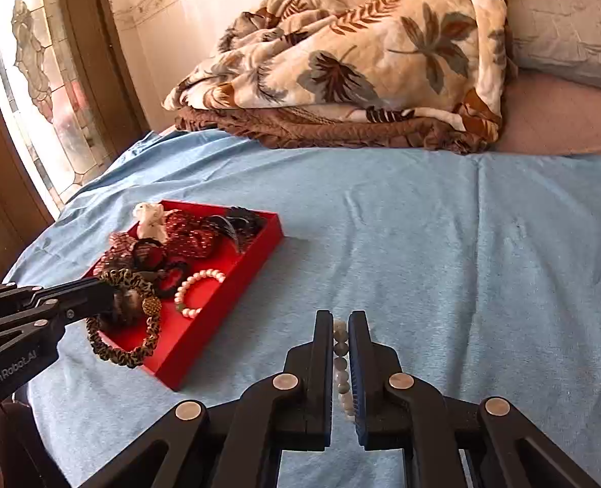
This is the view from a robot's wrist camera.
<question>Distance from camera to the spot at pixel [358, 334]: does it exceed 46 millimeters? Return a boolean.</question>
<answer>True</answer>
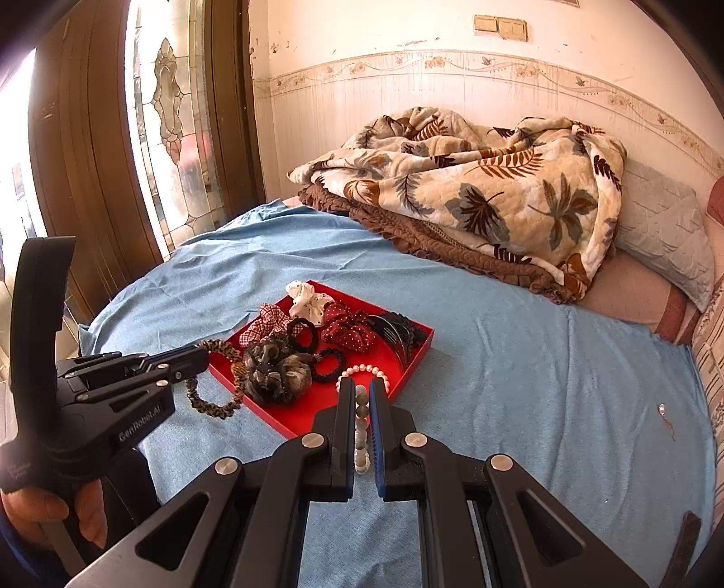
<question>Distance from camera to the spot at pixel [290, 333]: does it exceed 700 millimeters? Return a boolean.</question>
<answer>False</answer>
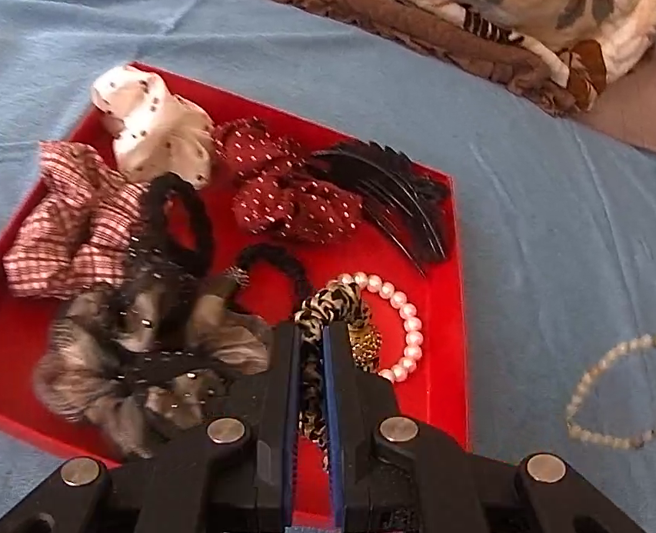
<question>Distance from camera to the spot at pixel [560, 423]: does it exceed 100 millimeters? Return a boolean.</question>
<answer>True</answer>
